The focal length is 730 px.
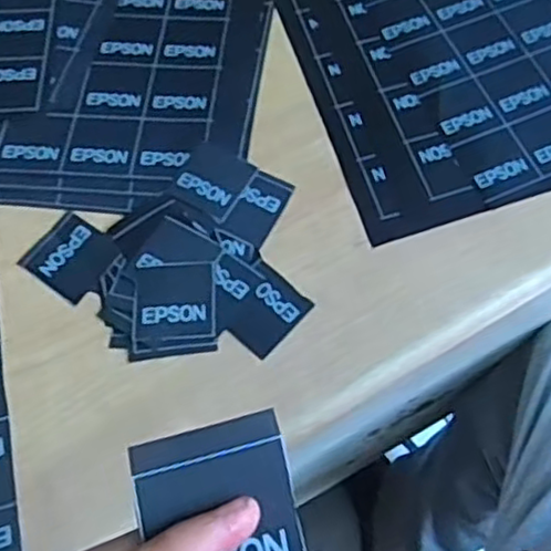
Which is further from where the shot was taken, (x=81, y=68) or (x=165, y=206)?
(x=81, y=68)

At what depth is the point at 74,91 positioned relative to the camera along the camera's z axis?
450 millimetres

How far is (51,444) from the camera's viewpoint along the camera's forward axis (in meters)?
0.369

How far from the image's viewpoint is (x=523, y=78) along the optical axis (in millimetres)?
433

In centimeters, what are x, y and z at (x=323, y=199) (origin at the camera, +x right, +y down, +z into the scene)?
(2.7, -4.3, 41.0)

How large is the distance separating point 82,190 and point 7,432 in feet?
0.433

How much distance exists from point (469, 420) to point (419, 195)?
0.460 m

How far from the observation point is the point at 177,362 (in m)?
0.379

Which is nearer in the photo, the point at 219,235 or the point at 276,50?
the point at 219,235

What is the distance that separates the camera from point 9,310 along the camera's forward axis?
0.399 meters

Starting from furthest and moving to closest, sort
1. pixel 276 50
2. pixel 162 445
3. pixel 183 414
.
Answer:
pixel 276 50
pixel 183 414
pixel 162 445

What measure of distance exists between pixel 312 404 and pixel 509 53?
0.817 feet

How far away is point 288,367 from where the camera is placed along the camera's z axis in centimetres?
37.7

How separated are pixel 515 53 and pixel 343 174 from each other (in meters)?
0.141

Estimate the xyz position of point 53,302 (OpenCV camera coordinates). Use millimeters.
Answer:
(-114, 13, 398)

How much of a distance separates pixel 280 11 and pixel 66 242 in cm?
20.1

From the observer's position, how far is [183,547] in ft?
0.628

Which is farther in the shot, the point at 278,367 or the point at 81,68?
the point at 81,68

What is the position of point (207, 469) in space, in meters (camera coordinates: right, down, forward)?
(-0.018, 0.051, 0.205)

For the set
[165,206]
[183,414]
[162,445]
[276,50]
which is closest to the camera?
[162,445]

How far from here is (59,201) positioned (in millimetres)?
420

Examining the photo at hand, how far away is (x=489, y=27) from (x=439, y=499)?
1.874 ft

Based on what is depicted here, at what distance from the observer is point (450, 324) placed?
0.379 metres
